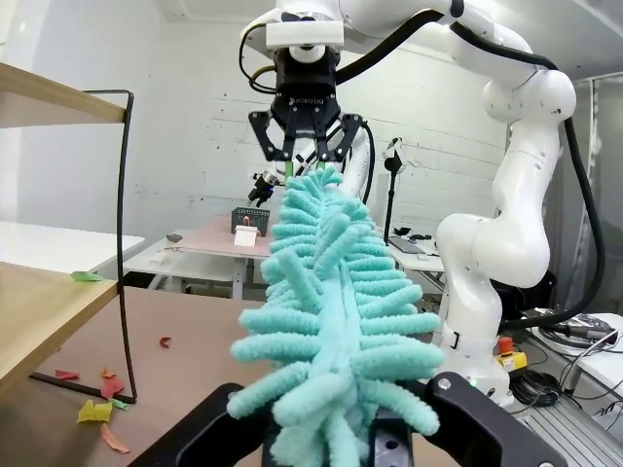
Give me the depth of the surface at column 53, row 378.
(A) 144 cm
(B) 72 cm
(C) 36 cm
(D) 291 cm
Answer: C
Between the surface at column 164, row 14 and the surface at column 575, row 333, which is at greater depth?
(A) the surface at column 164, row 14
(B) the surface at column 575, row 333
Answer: A
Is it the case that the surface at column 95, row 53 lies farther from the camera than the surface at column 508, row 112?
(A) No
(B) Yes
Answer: B
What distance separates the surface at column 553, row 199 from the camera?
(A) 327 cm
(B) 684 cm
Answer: A
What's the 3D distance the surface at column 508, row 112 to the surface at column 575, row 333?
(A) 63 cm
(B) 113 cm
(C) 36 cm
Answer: A
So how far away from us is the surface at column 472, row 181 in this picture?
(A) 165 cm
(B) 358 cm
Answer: B
